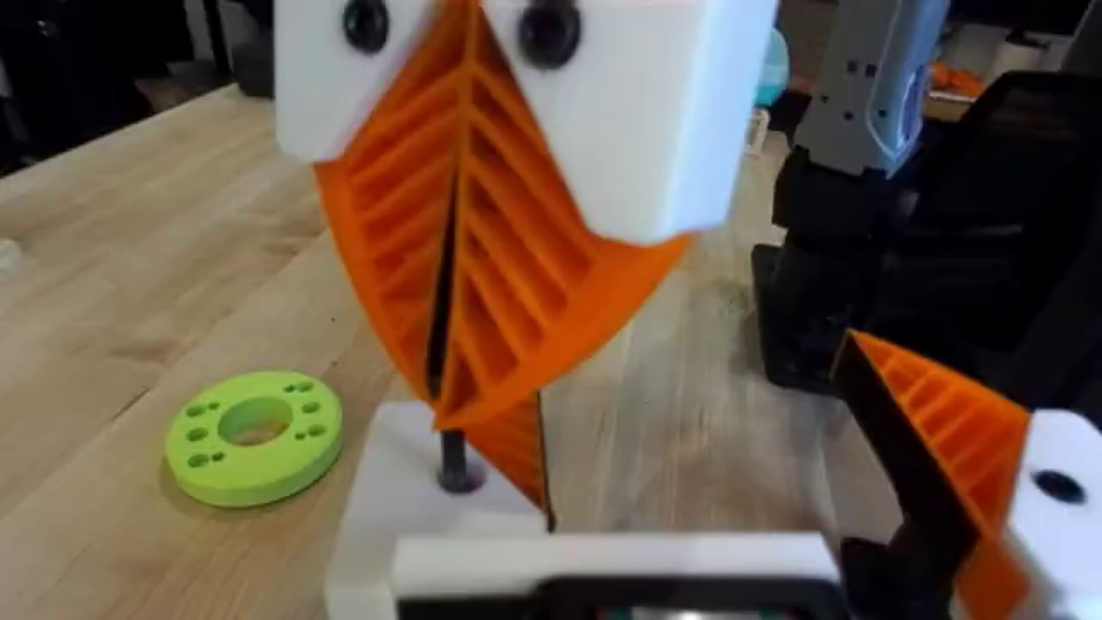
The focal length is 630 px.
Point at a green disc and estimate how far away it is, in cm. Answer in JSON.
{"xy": [253, 433], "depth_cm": 35.5}
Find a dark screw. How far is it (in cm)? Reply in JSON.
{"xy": [369, 28], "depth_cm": 12.6}
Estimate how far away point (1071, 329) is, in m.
0.215
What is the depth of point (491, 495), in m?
0.137
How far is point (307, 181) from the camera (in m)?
0.635
